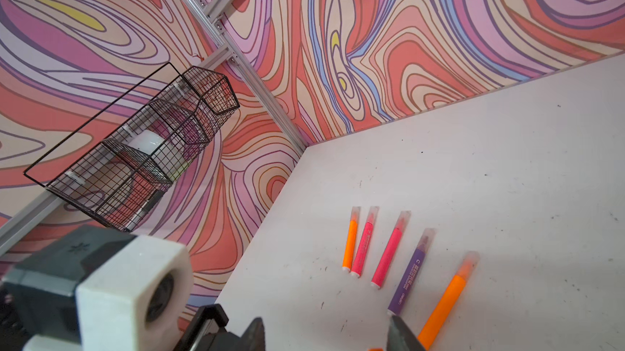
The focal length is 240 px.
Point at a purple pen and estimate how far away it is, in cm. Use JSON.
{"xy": [397, 303], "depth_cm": 33.6}
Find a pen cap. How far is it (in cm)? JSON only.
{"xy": [373, 208], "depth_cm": 49.0}
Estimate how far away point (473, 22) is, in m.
0.48
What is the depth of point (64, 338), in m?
0.09
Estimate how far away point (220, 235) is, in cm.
69.0
